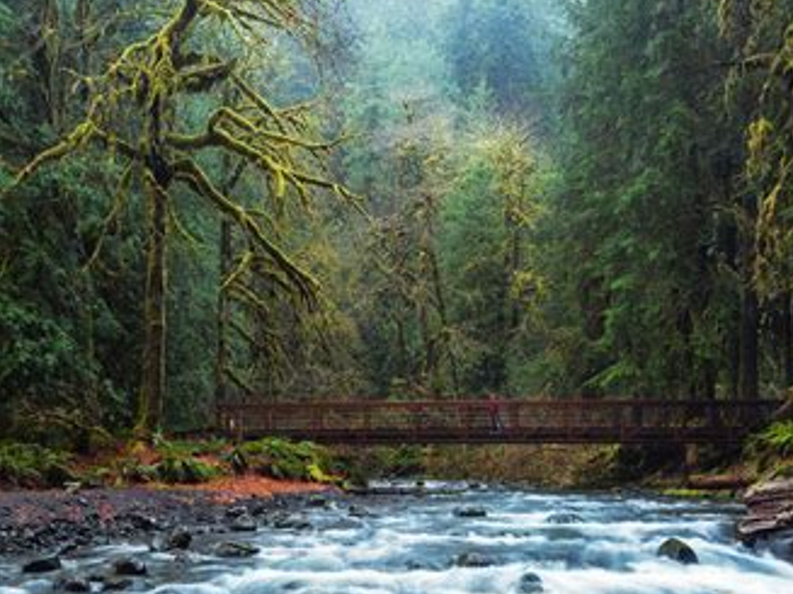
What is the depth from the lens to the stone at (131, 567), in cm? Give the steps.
Edges: (111, 568), (147, 568)
Physical span across the line of sight ≈ 35.2 cm
Apparent span = 147 - 111 = 36 px
Focal length ≈ 880 px
Distance from the camera = focal length × physical span / apparent span = 880 × 35.2 / 36 = 860.4 cm
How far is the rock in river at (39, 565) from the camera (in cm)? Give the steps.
Edges: (22, 568), (61, 563)
Physical span across the line of sight ≈ 38.3 cm
Apparent span = √((61 - 22)² + (568 - 563)²) = 39 px
Distance from the camera = focal length × physical span / apparent span = 880 × 38.3 / 39 = 864.2 cm
